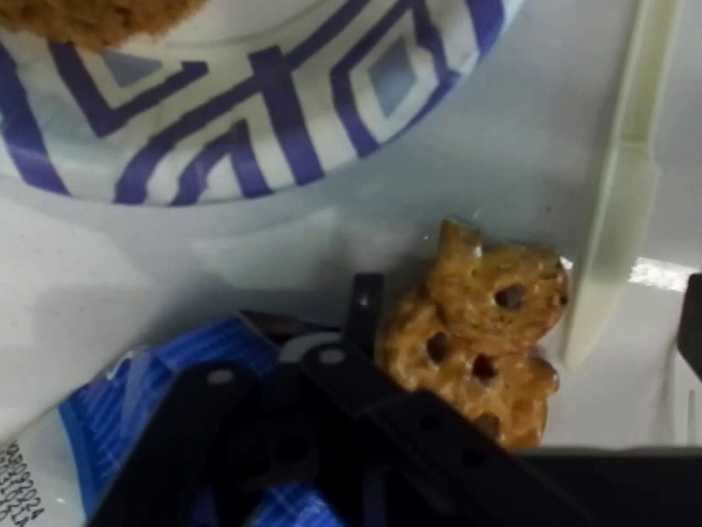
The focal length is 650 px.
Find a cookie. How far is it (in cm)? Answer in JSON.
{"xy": [497, 286], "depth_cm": 16.2}
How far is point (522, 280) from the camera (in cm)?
16.4
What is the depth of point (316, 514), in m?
0.131
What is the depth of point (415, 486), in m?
0.085
